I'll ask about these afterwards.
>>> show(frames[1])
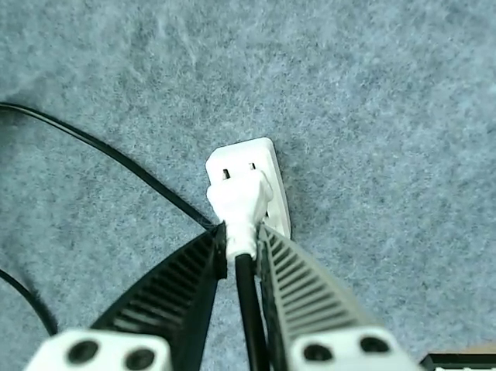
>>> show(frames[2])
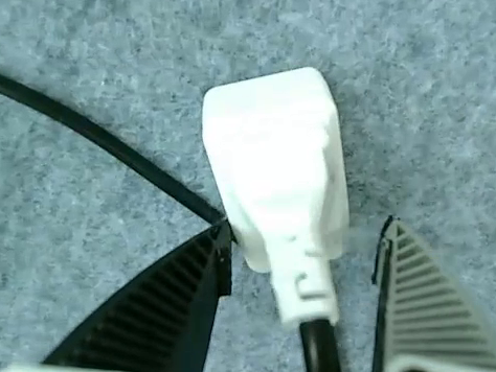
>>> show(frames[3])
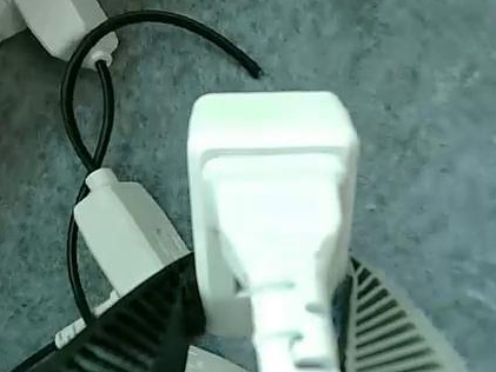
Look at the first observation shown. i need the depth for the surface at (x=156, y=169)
That's 158 millimeters.

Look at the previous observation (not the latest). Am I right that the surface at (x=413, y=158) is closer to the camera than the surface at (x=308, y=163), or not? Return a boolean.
False

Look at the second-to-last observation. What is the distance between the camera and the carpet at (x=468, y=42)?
It's 114 millimeters away.

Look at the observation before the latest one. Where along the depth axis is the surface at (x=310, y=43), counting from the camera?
It's about 113 millimeters away.

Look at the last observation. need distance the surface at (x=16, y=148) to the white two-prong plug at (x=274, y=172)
Just about 179 millimeters.

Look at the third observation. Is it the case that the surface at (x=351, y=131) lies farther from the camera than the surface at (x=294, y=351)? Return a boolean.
True

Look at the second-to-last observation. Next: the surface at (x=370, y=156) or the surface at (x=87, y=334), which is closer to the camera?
The surface at (x=87, y=334) is closest.

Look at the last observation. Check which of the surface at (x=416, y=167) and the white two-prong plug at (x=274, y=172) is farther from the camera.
The surface at (x=416, y=167) lies farther out.

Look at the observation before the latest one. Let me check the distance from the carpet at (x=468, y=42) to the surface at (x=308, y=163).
It's about 51 millimeters.

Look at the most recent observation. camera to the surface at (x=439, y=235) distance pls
Close to 186 millimeters.

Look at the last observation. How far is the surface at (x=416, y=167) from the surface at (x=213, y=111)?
~104 millimeters

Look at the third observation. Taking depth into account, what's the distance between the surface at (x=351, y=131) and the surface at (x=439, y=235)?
approx 97 millimeters

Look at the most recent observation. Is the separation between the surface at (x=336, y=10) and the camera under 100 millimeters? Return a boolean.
False

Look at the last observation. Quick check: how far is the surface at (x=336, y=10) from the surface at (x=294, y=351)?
My estimate is 156 millimeters.

